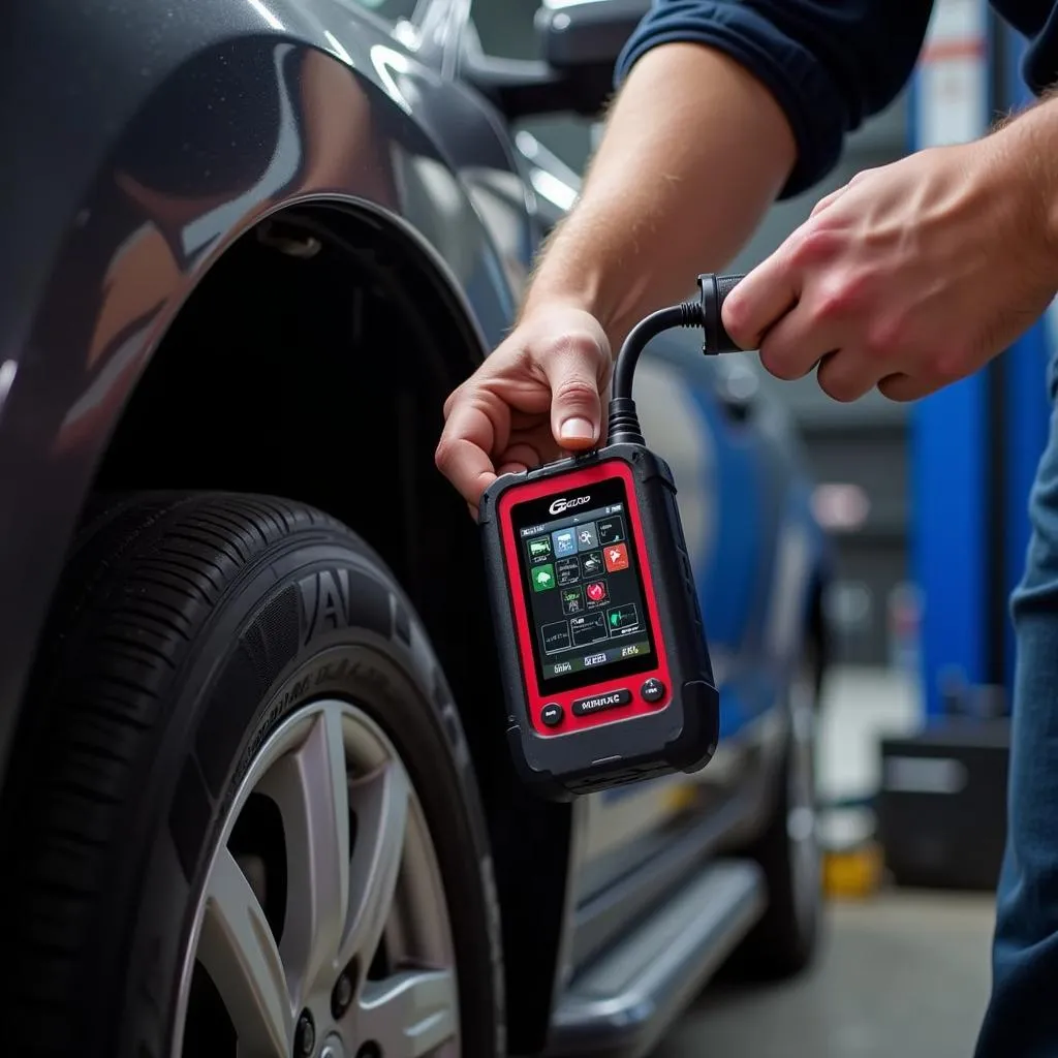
the diagnostic scan tool seen at 601,601 measured width: 0.096 m
the diagnostic scan tool seen at 601,601 length estimate: 0.220 m
